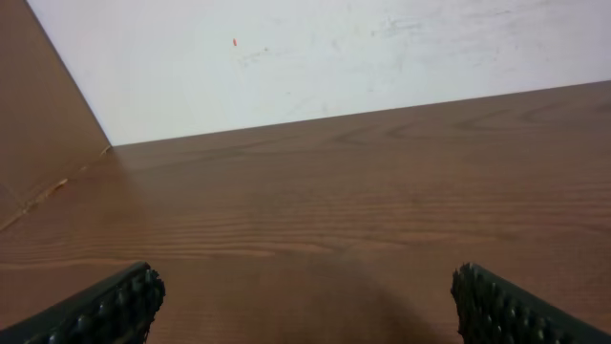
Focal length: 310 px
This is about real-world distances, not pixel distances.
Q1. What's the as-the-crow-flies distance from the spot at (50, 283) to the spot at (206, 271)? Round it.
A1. approx 19 centimeters

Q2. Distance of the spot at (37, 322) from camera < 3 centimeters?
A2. no

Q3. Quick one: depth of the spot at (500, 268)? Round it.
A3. The spot at (500, 268) sits about 27 centimeters away.

